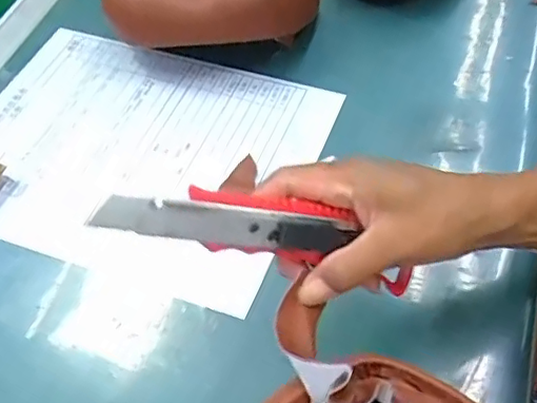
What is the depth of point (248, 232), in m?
0.290
